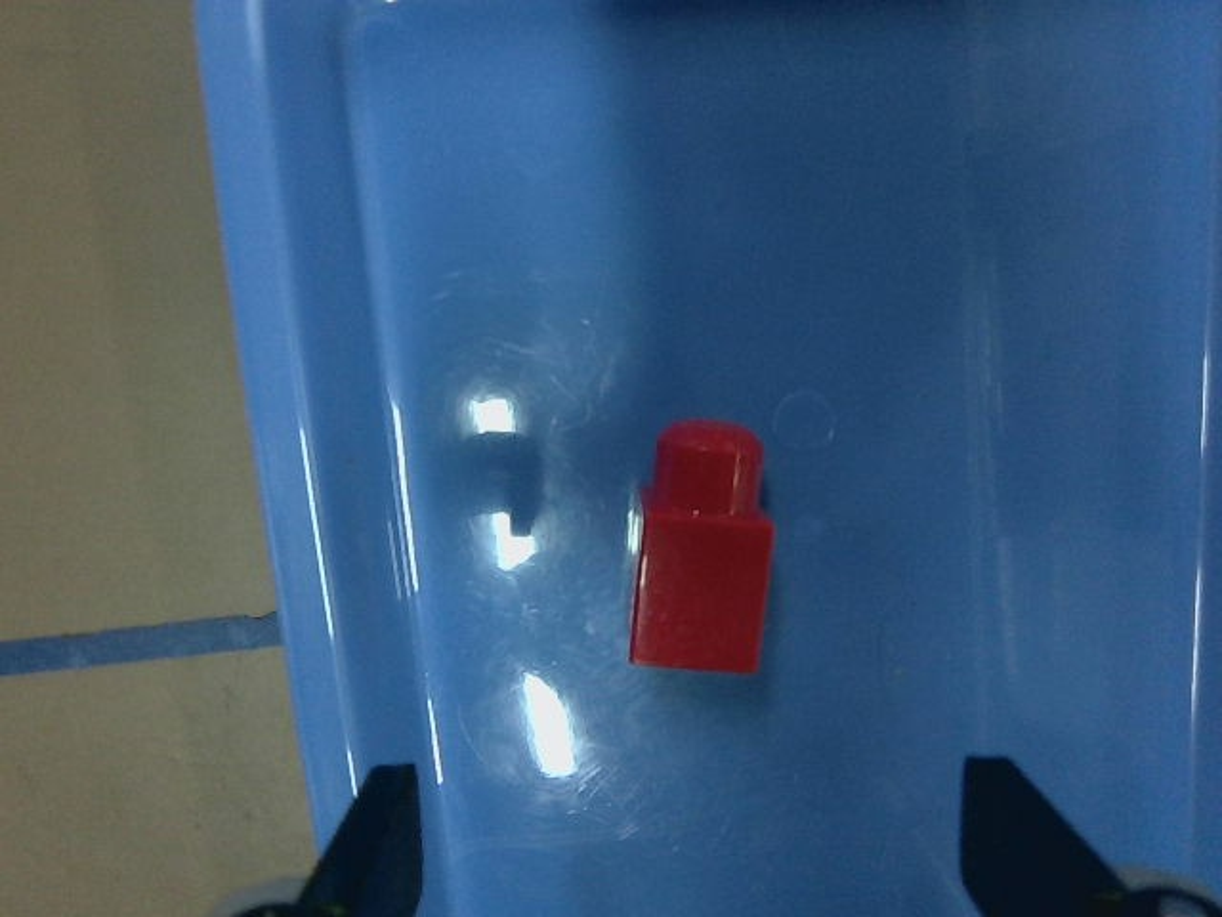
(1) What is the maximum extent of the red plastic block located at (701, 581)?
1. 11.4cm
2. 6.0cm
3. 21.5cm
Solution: 2
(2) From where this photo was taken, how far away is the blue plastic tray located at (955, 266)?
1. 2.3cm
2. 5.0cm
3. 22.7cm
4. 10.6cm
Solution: 3
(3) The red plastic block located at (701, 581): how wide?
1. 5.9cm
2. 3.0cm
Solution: 2
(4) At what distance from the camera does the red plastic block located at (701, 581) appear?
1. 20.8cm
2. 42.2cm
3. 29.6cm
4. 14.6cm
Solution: 1
